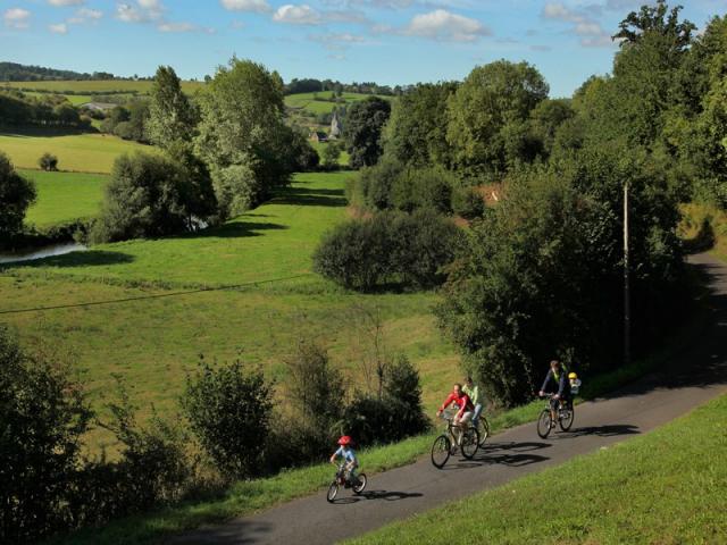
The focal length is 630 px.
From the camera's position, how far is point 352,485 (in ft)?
46.2

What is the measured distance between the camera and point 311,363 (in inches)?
721

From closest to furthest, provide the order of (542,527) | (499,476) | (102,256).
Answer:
(542,527)
(499,476)
(102,256)

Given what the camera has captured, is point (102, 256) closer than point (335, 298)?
No

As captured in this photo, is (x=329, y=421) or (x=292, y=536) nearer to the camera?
(x=292, y=536)

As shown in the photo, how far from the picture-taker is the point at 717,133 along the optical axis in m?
37.3

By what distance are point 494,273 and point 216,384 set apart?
410 inches

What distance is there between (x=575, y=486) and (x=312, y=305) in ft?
105

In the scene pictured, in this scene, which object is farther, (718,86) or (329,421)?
(718,86)

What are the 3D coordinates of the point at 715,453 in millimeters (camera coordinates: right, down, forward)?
(6877, 3544, 12414)

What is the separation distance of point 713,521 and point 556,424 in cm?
883

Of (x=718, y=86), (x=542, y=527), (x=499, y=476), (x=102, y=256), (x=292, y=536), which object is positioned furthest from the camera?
(x=102, y=256)

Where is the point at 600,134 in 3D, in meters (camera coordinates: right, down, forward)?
(20.74, -12.08, 55.56)

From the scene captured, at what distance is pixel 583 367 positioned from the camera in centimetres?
2464

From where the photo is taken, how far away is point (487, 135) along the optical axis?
69562 mm

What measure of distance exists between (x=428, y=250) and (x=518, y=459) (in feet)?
108

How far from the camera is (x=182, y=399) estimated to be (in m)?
15.9

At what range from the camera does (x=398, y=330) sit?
3719cm

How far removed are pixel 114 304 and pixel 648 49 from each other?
47.0m

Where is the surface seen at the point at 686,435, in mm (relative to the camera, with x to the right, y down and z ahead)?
(7567, 3817, 14859)

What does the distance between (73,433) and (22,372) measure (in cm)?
170

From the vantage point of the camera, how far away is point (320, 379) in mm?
18359

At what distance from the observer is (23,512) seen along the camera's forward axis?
12.9 metres
